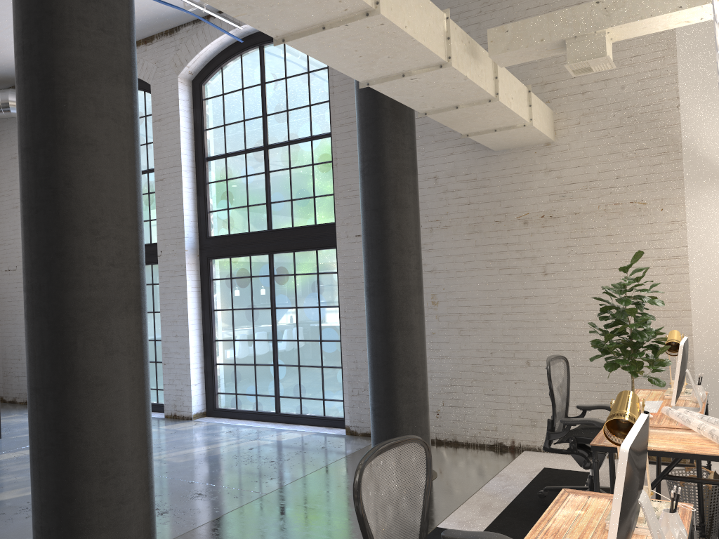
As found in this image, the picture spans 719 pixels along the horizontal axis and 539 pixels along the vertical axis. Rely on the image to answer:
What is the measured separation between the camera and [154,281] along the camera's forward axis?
9.33 metres

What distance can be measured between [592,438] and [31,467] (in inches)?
135

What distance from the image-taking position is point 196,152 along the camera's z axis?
28.8 feet

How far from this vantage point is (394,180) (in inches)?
210

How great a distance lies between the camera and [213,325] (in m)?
8.67

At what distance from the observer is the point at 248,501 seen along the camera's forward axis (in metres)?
5.06

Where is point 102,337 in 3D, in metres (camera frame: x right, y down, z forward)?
(-1.12, 0.25, 2.71)

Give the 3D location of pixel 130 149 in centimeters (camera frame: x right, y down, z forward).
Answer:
(-106, -60, 288)

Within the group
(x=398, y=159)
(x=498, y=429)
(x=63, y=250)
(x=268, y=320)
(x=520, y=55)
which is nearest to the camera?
(x=63, y=250)

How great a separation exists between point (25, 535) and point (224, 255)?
4588mm

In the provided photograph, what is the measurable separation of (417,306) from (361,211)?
97 centimetres

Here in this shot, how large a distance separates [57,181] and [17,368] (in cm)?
935

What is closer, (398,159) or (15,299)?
(398,159)

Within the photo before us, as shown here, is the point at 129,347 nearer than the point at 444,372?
Yes

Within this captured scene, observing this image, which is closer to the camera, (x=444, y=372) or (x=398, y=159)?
(x=398, y=159)

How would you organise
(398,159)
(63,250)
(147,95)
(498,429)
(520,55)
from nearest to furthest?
(63,250), (520,55), (398,159), (498,429), (147,95)

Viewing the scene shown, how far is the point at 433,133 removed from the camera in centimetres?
663

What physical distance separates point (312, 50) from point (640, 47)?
11.9 ft

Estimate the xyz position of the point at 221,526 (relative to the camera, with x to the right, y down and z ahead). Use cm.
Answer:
(-100, 180, 453)

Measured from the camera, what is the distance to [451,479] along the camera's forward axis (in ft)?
17.6

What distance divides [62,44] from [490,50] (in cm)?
247

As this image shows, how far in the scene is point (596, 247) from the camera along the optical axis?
5.80 meters

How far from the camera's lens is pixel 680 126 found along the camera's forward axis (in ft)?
17.8
